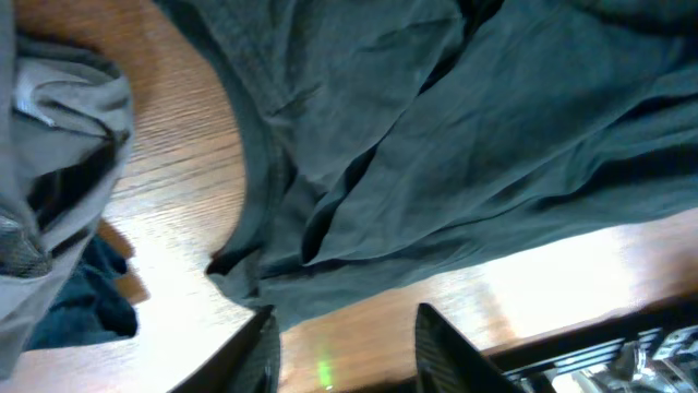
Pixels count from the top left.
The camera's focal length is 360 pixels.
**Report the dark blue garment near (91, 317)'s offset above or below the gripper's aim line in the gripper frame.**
down 9.1 cm

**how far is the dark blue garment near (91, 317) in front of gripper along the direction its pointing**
approx. 9.2 cm

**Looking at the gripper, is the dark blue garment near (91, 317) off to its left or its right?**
left

